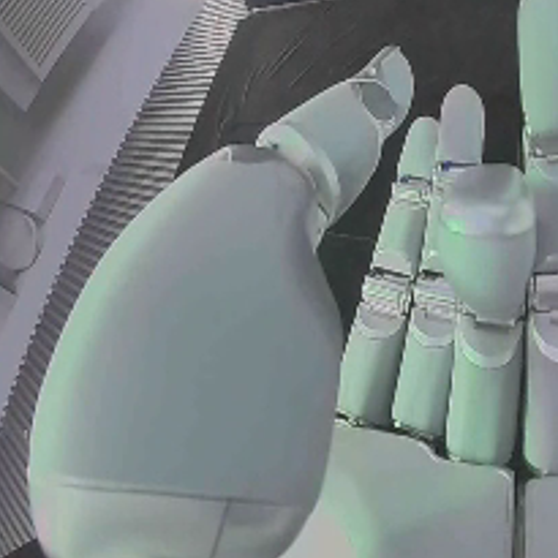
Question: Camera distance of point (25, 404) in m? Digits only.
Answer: 1.21

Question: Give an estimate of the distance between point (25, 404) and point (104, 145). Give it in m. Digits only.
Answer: 1.06

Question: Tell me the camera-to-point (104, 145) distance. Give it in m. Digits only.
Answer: 1.74

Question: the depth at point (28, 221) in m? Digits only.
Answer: 1.60

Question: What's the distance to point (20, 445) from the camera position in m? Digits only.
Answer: 1.13

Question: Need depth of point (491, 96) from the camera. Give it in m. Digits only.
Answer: 0.79

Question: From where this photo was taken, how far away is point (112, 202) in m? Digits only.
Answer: 1.40

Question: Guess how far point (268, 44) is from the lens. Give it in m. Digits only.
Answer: 1.31

